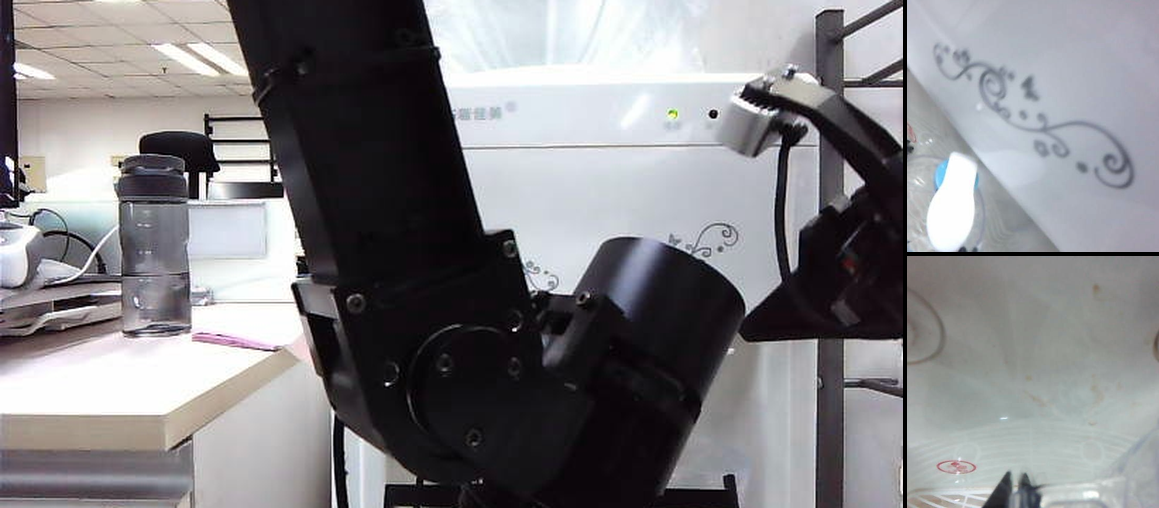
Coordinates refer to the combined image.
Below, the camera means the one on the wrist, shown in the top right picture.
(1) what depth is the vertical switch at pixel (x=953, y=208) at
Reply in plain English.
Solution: The camera is 12.4 cm from the vertical switch at pixel (x=953, y=208).
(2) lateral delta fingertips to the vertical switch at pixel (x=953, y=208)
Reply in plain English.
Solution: My estimate is 0.9 cm left.
